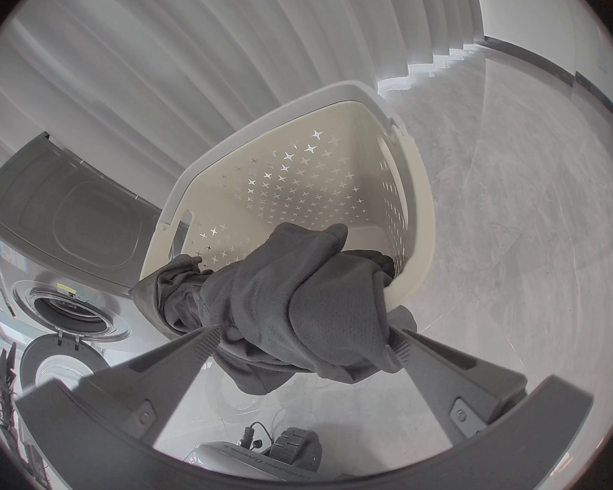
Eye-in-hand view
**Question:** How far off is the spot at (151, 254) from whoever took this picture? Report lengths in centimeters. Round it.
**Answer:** 25 cm

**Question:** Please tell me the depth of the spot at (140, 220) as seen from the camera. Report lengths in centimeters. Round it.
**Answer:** 47 cm

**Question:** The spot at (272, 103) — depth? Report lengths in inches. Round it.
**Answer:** 21 in

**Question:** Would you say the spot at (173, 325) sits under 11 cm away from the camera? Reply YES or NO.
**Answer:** NO

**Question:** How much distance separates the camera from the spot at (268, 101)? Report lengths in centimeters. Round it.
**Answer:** 52 cm

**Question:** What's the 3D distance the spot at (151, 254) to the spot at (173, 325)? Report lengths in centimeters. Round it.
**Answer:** 16 cm

